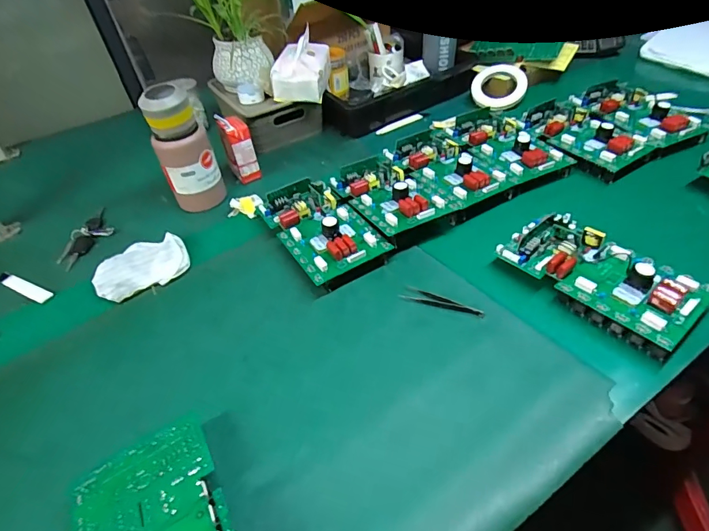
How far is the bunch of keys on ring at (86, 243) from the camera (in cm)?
73.9
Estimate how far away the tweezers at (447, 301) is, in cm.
56.9
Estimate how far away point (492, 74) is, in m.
0.947
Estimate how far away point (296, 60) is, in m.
0.826
